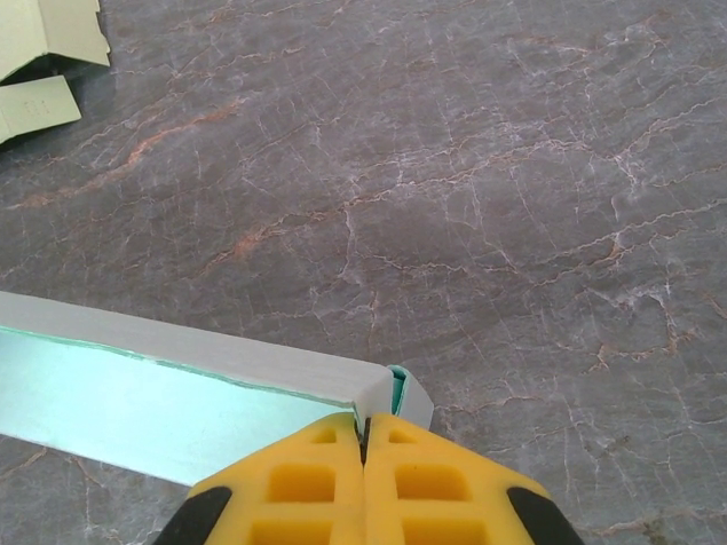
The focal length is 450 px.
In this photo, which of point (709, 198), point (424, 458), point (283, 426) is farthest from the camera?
point (709, 198)

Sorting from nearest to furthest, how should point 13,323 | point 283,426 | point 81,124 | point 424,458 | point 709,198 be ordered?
point 424,458, point 283,426, point 13,323, point 709,198, point 81,124

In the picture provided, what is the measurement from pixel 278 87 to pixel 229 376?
23.7 centimetres

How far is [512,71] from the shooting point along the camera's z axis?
26.1 centimetres

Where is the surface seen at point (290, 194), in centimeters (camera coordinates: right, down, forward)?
(-4.3, -4.6, 26.4)

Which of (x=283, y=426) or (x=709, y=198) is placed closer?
(x=283, y=426)

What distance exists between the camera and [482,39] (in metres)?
0.272

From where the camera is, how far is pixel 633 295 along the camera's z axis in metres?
0.207

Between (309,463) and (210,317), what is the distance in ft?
0.639

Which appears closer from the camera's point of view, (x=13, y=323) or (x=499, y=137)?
(x=13, y=323)

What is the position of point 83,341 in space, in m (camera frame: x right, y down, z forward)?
(-0.079, 0.020, 0.126)

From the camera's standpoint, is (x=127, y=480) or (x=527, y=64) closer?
(x=127, y=480)

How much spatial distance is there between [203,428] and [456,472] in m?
0.077

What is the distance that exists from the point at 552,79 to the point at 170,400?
25.4 centimetres

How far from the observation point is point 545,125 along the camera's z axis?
24.5 cm

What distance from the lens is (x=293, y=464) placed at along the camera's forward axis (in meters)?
0.071

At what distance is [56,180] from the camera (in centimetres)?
30.7

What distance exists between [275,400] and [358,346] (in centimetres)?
11.4

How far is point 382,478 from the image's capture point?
66mm

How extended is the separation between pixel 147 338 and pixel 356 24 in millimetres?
257

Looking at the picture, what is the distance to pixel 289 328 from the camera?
9.36 inches

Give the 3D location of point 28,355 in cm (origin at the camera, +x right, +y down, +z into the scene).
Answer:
(-10.4, 2.6, 13.9)

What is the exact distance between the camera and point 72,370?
133 mm
